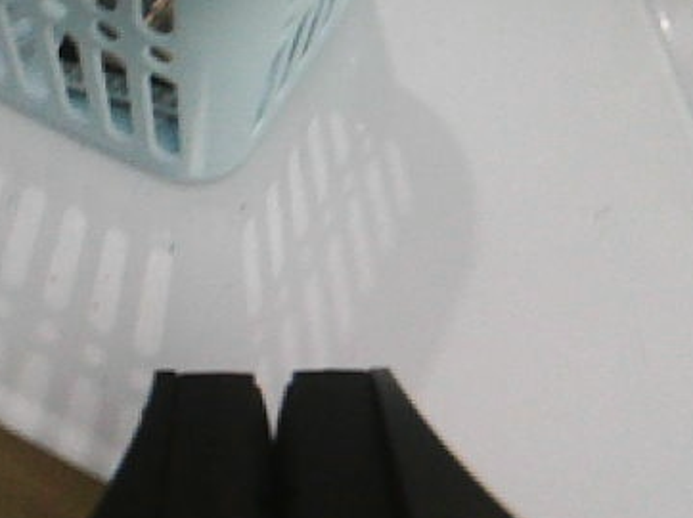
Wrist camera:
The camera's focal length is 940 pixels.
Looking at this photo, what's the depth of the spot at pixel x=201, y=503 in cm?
9

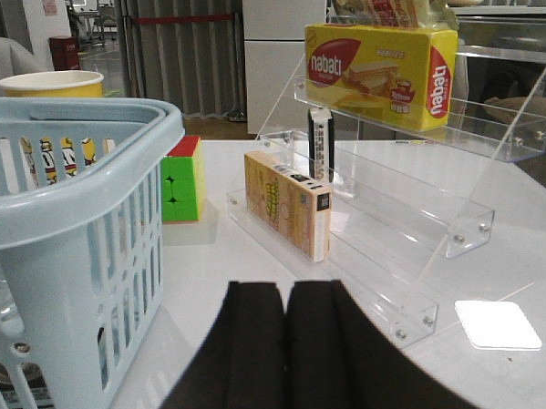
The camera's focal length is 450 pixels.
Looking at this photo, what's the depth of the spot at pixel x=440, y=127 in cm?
44

